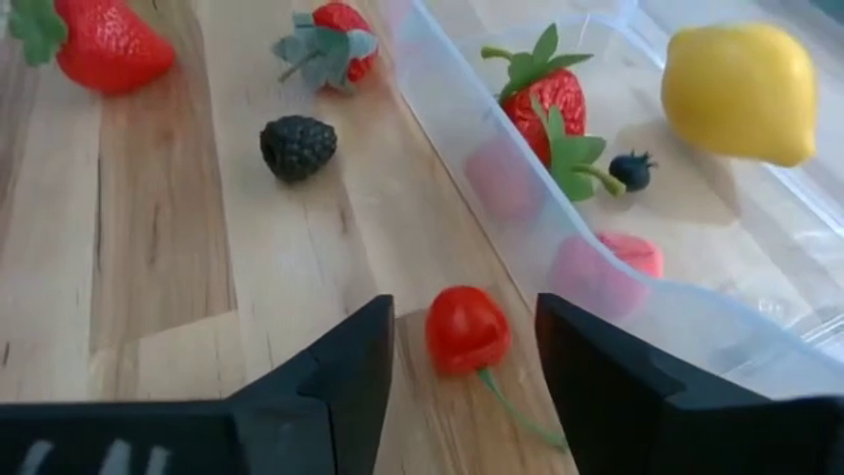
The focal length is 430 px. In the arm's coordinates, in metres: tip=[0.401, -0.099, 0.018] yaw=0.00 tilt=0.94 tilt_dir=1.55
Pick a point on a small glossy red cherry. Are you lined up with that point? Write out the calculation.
Small glossy red cherry: pixel (464, 327)
Where the gripper would land if lowered straight down: (466, 326)
Error right in the picture ~ -0.001 m
Error up in the picture ~ 0.000 m
Picture right, in the arm's axes = (cos(yaw), sin(yaw)) = (cos(0.00), sin(0.00)) = (1.000, 0.000)
Picture up, in the arm's axes = (-sin(yaw), cos(yaw)) = (0.000, 1.000)
Move = error right * picture right + error up * picture up = -0.001 * (1.000, 0.000) + 0.000 * (0.000, 1.000) = (-0.001, 0.000) m
New position = tip + move = (0.401, -0.099) + (-0.001, 0.000) = (0.400, -0.099) m
Distance to move = sqrt((-0.001)**2 + 0.000**2) = 0.001 m
Lined up (within 0.02 m)? 0.001 < 0.02, so yes
